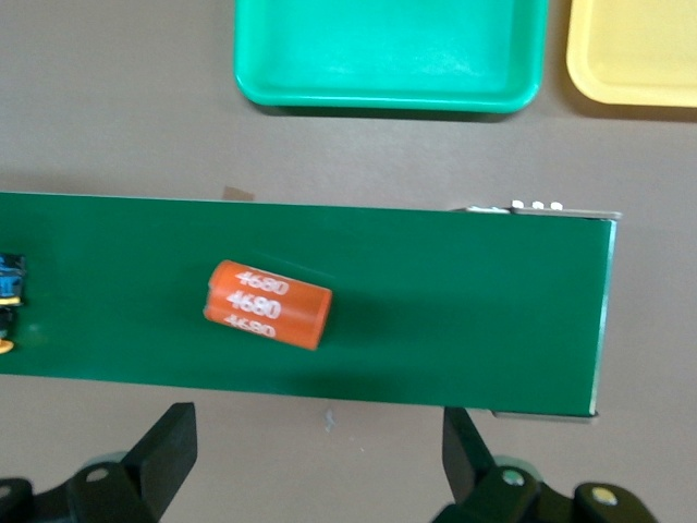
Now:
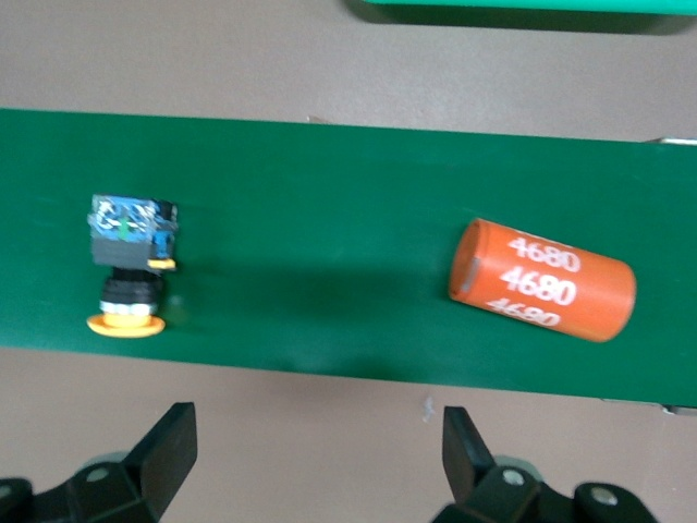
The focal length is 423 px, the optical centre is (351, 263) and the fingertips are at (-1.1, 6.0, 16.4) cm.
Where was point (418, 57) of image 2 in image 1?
[307, 140]
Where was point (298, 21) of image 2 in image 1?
[214, 114]
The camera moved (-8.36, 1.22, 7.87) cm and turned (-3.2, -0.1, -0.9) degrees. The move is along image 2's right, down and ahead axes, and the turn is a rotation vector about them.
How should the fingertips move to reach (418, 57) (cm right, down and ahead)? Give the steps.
In image 1: (307, 140)
Lens distortion: small
Without the rotation = (307, 140) rotated by (3.2, 0.1, 0.9) degrees = (309, 113)
Disparity in x = 309 - 418 = -109 px
Pixels from centre = 309 - 351 = -42 px
Depth = (focal length · move right - pixels from centre · move ahead) / disparity = (423 · (-8.36) - (-42) · 7.87) / (-109) = (-3536.28 - (-330.54)) / (-109) = -3205.74 / (-109) = 29.4 cm
Right of the camera = (x - centre x) · depth / focal length = (418 - 351) · 29.4 / 423 = 4.7 cm
Down from the camera = (y - centre y) · depth / focal length = (57 - 263) · 29.4 / 423 = -14.3 cm
From the fingertips = (right, down, depth) - fingertips = (4.7, -14.3, 29.4) - (-1.1, 6.0, 16.4) = (5.8, -20.3, 13.0) cm
Between the fingers? no
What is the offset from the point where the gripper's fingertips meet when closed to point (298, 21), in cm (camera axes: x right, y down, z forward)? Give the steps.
In image 1: (214, 114)
Lens distortion: small
Without the rotation = (214, 114) rotated by (3.2, 0.1, 0.9) degrees = (214, 85)
Disparity in x = 214 - 298 = -84 px
Pixels from centre = 214 - 351 = -137 px
Depth = (focal length · move right - pixels from centre · move ahead) / disparity = (423 · (-8.36) - (-137) · 7.87) / (-84) = (-3536.28 - (-1078.19)) / (-84) = -2458.09 / (-84) = 29.3 cm
Right of the camera = (x - centre x) · depth / focal length = (298 - 351) · 29.3 / 423 = -3.7 cm
Down from the camera = (y - centre y) · depth / focal length = (21 - 263) · 29.3 / 423 = -16.8 cm
From the fingertips = (right, down, depth) - fingertips = (-3.7, -16.8, 29.3) - (-1.1, 6.0, 16.4) = (-2.6, -22.8, 12.9) cm
Between the fingers? no
